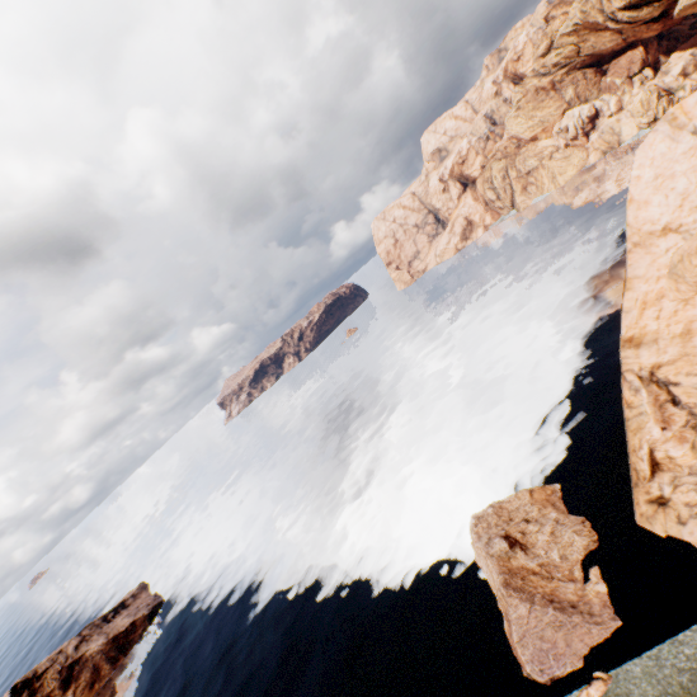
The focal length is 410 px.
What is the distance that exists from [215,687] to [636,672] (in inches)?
1703

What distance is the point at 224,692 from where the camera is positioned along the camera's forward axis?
138ft

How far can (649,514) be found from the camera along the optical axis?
2468 cm

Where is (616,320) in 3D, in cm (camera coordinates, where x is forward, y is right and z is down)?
(4493, 3059, -310)

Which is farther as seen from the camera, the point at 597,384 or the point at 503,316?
the point at 503,316

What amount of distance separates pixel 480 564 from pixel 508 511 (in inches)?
190

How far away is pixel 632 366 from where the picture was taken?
91.2ft

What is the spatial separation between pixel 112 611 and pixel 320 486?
5240 centimetres

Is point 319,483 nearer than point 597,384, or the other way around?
point 597,384

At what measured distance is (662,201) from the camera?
24102 millimetres

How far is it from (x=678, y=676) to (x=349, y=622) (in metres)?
26.6

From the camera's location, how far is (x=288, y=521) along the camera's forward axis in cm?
6433

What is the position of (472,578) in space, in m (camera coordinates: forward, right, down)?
(31.24, 10.01, 18.43)

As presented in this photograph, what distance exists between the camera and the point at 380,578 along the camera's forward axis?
127ft

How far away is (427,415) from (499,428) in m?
15.8

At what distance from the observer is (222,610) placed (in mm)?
56416

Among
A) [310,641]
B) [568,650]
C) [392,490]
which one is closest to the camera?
[568,650]

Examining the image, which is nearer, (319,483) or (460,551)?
(460,551)

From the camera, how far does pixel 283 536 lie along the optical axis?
61295mm

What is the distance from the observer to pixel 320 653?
3658 centimetres

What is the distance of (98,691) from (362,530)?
5520 centimetres

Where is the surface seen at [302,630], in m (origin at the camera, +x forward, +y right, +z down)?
(40.88, -4.62, 29.11)

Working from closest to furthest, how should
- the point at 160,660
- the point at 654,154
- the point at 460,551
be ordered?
1. the point at 654,154
2. the point at 460,551
3. the point at 160,660
